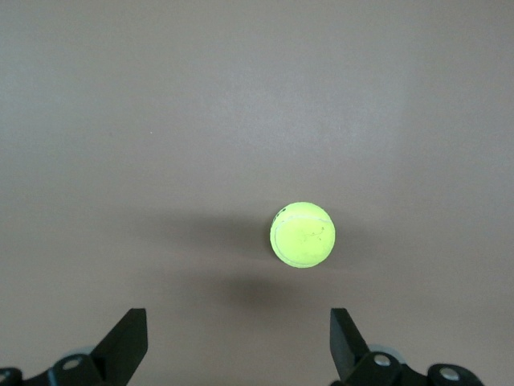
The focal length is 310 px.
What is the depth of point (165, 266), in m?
0.355
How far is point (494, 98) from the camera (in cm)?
32.1
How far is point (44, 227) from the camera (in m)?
0.357
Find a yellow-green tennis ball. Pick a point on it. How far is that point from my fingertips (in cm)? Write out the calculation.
Where the fingertips would meet: pixel (239, 314), depth ≈ 16.4 cm
Yellow-green tennis ball: pixel (302, 235), depth ≈ 29.9 cm
Forward = object depth - fingertip depth = 29.9 - 16.4 = 13.5 cm
Right of the fingertips ≈ 5.1 cm
Down from the fingertips ≈ -2.5 cm
Total distance = sqrt(forward^2 + right^2 + down^2) = sqrt(13.5^2 + 5.1^2 + (-2.5)^2) = 14.6 cm
